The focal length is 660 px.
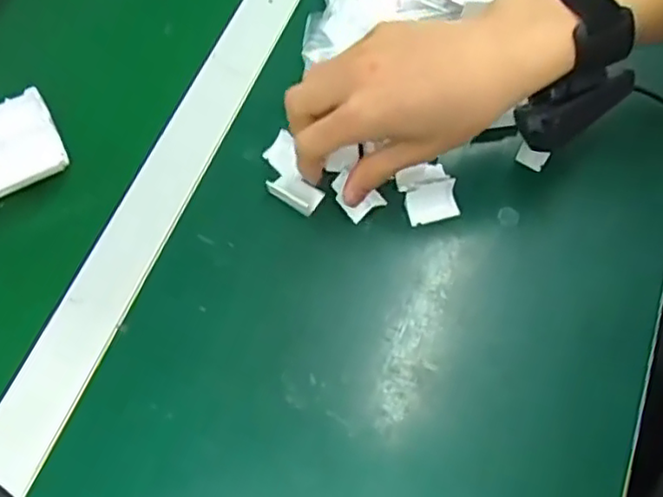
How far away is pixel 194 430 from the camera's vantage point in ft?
1.250

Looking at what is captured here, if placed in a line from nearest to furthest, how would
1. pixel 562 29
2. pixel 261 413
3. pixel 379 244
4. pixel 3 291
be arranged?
pixel 562 29 < pixel 261 413 < pixel 379 244 < pixel 3 291

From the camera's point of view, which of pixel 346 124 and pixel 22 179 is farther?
pixel 22 179

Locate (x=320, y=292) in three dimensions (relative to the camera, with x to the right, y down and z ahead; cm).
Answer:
(-0.7, 2.7, 41.1)

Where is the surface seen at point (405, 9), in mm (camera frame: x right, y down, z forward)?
(53, -172, 467)

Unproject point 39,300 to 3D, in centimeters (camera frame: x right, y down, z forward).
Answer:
(-30.5, 5.4, 67.2)

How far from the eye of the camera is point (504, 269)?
41.8 cm

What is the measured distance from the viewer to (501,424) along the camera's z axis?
0.385m

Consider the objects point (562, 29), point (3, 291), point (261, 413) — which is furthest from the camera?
point (3, 291)

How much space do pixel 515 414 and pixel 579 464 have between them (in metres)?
0.043

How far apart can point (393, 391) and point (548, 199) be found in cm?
16.4

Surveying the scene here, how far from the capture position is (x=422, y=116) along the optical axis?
360mm

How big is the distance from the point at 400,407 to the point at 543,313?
106 mm

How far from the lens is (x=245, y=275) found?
412 millimetres

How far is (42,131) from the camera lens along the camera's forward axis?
43.2cm

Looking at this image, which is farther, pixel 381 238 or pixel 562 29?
pixel 381 238

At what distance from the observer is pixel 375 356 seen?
0.394 m

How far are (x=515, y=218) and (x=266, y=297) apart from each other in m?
0.167

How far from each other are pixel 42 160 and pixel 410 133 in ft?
0.795

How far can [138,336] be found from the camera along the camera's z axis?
1.279ft

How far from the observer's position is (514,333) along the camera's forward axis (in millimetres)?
402

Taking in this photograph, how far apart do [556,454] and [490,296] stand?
0.096 metres

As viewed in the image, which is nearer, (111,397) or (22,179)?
(111,397)
